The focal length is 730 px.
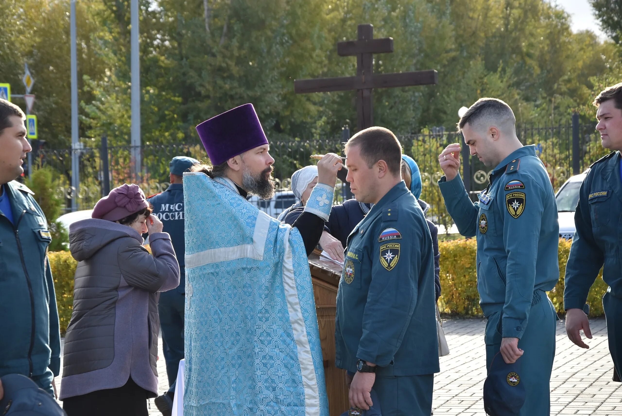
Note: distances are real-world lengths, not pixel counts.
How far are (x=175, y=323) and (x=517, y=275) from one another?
12.3ft

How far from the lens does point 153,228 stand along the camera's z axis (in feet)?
14.5

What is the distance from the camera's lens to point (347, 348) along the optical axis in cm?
329

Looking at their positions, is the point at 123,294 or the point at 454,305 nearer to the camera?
the point at 123,294

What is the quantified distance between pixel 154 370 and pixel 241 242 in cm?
128

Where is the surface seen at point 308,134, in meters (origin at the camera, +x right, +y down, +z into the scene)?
(-0.10, -3.12, 31.12)

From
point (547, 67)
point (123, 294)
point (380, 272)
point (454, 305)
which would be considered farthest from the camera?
point (547, 67)

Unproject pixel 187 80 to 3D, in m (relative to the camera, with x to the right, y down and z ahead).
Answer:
(-4.67, -4.83, 27.56)

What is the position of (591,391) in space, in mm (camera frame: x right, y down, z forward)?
(2346, 1533, 6098)

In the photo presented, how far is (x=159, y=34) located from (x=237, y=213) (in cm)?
2760

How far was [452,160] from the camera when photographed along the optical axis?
3.91m

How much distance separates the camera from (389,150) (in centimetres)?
336

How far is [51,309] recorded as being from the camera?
378 cm

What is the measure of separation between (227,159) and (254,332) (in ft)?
2.82

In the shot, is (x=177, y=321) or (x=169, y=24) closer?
(x=177, y=321)

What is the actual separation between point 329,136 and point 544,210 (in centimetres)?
3048

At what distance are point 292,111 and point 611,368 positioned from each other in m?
24.1

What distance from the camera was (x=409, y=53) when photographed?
3434 cm

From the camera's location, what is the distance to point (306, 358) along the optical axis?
3.22 metres

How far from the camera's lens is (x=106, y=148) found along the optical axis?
47.9 ft

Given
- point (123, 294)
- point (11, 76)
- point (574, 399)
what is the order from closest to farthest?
point (123, 294)
point (574, 399)
point (11, 76)

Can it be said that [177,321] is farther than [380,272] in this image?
Yes

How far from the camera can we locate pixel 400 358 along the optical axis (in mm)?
3164
